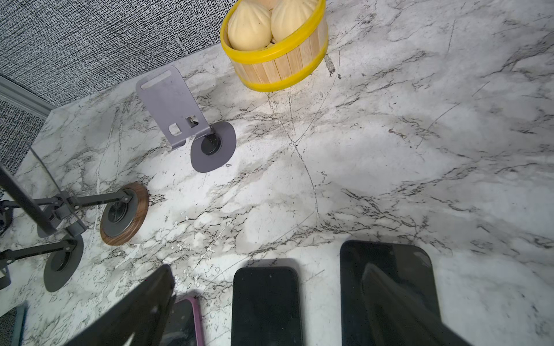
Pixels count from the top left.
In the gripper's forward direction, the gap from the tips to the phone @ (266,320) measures 4.4 centimeters.
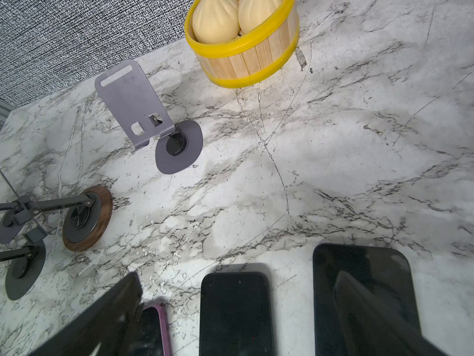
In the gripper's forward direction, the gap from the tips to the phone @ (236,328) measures 4.2 centimeters.
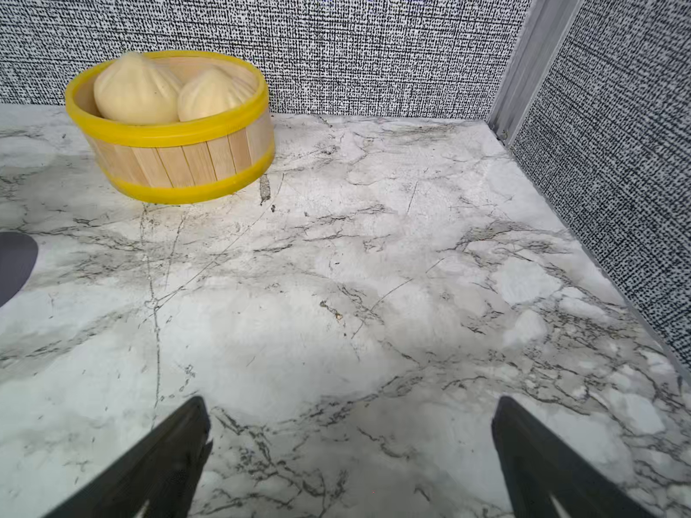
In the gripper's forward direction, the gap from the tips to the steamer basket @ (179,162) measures 17.7 centimeters.
